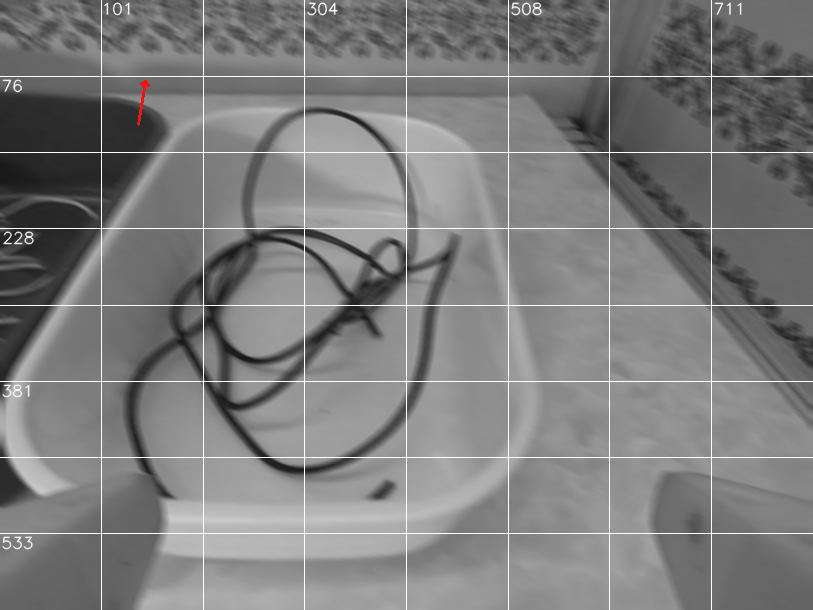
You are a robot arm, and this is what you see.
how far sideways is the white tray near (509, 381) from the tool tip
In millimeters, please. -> right by 35 mm
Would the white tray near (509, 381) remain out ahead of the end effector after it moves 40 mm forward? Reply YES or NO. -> YES
